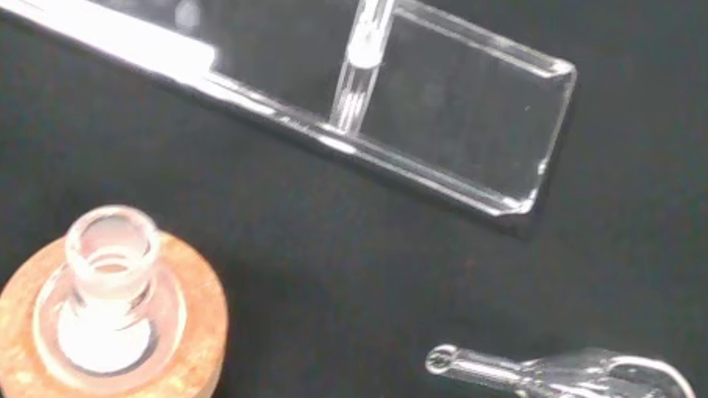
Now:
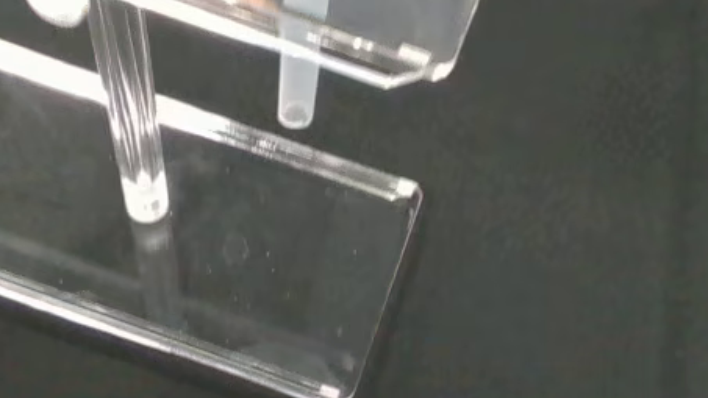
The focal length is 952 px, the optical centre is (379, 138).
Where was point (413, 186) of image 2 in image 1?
[569, 67]
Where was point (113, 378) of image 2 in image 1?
[343, 177]
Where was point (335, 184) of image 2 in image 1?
[502, 62]
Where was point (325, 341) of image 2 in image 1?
[503, 171]
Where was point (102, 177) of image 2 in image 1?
[323, 34]
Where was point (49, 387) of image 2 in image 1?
[295, 178]
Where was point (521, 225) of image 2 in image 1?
[651, 107]
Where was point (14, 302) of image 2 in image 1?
[264, 115]
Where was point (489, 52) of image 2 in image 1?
out of view
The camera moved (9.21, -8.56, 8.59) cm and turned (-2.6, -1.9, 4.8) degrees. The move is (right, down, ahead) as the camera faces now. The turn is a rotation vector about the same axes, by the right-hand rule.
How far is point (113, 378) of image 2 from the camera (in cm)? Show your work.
In image 1: (343, 177)
Lens distortion: small
Corrected for the turn = (343, 177) rotated by (2.6, 1.9, -4.8) degrees = (376, 135)
Disparity in x = 376 - 113 = 263 px
Pixels from centre = 376 - 379 = -3 px
Depth = (focal length * move right - pixels from centre * move ahead) / disparity = (952 * 9.21 - (-3) * 8.59) / 263 = (8767.92 - (-25.77)) / 263 = 8793.69 / 263 = 33.4 cm
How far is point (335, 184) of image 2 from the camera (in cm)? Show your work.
In image 1: (502, 62)
Lens distortion: small
Corrected for the turn = (502, 62) rotated by (2.6, 1.9, -4.8) degrees = (526, 6)
Disparity in x = 526 - 335 = 191 px
Pixels from centre = 526 - 379 = 147 px
Depth = (focal length * move right - pixels from centre * move ahead) / disparity = (952 * 9.21 - 147 * 8.59) / 191 = (8767.92 - 1262.73) / 191 = 7505.19 / 191 = 39.3 cm
